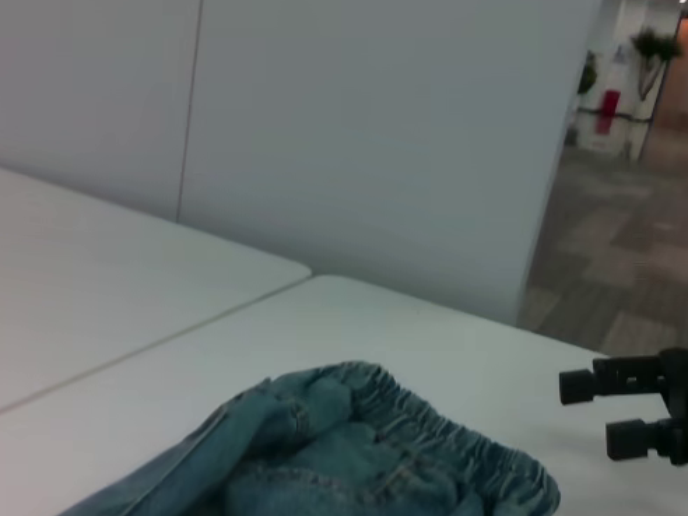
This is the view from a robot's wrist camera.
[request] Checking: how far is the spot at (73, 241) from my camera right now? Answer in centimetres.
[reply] 76.7 cm, roughly.
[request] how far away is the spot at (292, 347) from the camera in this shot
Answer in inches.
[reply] 24.4 in or so.
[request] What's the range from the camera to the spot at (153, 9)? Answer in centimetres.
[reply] It's about 86.4 cm away.
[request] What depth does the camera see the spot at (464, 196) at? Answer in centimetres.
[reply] It's about 79.3 cm away.
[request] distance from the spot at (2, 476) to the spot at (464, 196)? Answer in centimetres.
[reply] 50.2 cm or so.
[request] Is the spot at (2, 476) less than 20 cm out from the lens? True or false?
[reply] False
